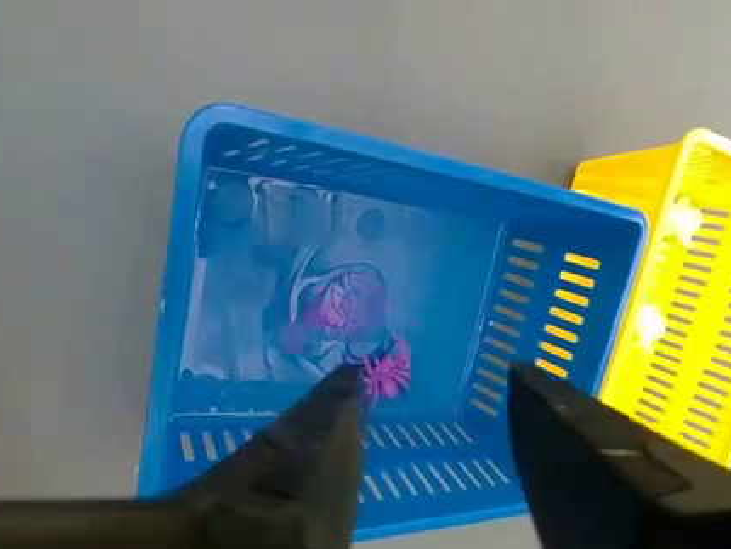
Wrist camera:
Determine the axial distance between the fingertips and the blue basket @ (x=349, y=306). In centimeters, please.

9.6cm

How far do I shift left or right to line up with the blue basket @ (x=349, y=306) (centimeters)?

Left: 2.2cm

